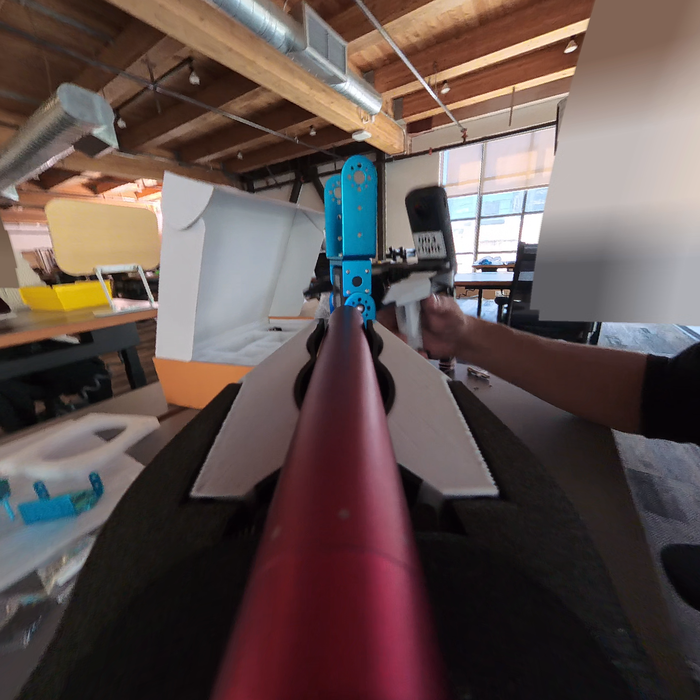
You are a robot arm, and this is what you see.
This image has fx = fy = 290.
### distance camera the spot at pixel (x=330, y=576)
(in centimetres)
approx. 4.2 centimetres

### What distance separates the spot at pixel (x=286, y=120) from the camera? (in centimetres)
approx. 497.4 centimetres

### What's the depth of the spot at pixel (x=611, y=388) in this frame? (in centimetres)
approx. 33.6 centimetres

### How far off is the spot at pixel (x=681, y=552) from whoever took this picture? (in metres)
approx. 0.309 metres

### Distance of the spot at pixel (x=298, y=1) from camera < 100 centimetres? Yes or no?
no

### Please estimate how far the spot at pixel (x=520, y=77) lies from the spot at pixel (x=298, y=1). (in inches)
approx. 122.2 inches

